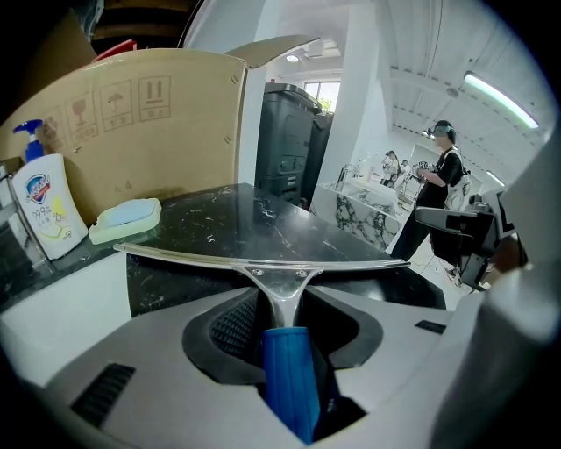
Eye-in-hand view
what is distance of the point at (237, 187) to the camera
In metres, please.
I'd estimate 0.330m.
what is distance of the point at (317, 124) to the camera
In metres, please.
I'd estimate 1.133m.
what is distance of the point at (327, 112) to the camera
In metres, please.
I'd estimate 1.041m.
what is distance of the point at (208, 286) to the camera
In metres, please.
I'd estimate 0.110m.
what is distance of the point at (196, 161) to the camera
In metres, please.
I'd estimate 0.232m.
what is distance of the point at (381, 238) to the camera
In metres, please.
I'd estimate 0.547m.
